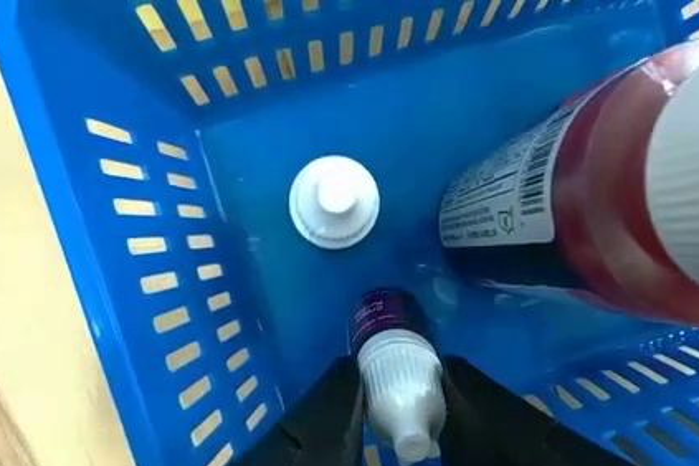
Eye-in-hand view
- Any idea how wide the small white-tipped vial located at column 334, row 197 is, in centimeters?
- 2 cm
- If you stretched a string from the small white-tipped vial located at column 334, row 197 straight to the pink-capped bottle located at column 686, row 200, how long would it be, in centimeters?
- 9 cm
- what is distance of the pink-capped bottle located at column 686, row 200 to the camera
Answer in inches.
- 2 in
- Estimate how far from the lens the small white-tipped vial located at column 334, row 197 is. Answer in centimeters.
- 13 cm
